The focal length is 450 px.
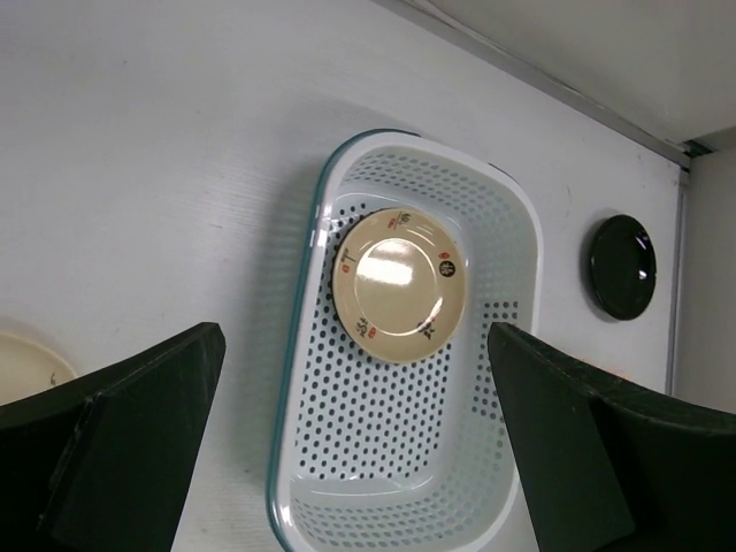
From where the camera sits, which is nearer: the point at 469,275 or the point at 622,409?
the point at 622,409

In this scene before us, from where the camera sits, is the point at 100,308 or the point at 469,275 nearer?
the point at 100,308

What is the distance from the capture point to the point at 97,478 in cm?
8.3

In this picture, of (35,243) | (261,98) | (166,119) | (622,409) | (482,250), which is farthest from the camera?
(482,250)

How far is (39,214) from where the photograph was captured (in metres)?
0.328

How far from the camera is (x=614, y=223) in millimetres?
626

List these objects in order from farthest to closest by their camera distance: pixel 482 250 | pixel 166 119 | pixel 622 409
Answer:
pixel 482 250, pixel 166 119, pixel 622 409

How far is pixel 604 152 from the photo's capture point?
2.104 feet

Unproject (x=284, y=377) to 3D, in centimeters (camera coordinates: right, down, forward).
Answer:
(-6.4, 7.0, 33.2)

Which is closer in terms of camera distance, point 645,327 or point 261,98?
point 261,98

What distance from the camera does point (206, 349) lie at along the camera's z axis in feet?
0.448

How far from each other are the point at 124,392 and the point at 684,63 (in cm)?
69.7

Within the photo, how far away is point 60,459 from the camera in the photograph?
0.074 metres

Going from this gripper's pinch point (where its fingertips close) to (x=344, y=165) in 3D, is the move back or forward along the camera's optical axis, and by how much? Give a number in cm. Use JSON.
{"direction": "forward", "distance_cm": 19.8}

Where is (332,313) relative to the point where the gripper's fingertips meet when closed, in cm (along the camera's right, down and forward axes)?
(-3.1, 1.3, 28.0)

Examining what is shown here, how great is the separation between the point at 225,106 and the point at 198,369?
1.078ft

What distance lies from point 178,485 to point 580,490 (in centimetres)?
9.7

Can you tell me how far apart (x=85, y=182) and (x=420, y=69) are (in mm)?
350

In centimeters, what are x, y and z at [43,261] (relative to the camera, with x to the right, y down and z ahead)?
(-24.2, -1.5, 32.8)

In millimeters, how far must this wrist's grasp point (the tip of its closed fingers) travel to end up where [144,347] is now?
275

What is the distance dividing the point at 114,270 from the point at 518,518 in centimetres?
51.8

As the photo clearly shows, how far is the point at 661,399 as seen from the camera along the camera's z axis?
8.4 cm

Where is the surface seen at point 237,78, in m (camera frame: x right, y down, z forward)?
(-0.120, -0.182, 0.400)

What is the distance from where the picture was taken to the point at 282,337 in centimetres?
41.1

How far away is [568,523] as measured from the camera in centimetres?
9.3

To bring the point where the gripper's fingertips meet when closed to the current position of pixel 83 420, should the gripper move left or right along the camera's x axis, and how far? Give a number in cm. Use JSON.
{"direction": "left", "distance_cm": 4.6}
